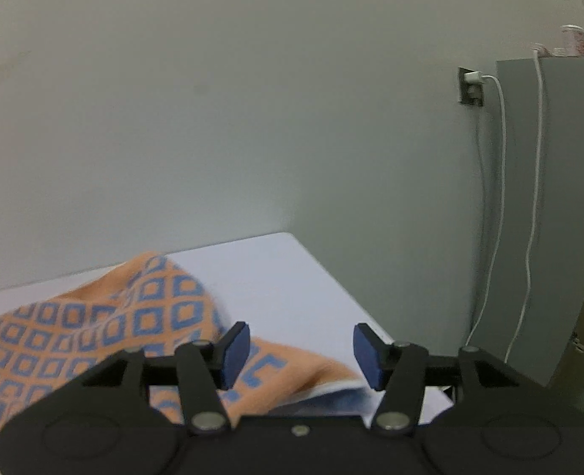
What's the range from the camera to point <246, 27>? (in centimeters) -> 50.4 centimeters
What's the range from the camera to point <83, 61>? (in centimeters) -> 43.9 centimeters
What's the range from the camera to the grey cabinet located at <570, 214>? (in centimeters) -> 43.2 centimeters
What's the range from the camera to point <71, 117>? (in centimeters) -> 46.4 centimeters
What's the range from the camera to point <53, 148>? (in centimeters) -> 46.8 centimeters
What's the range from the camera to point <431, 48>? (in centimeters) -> 58.7 centimeters
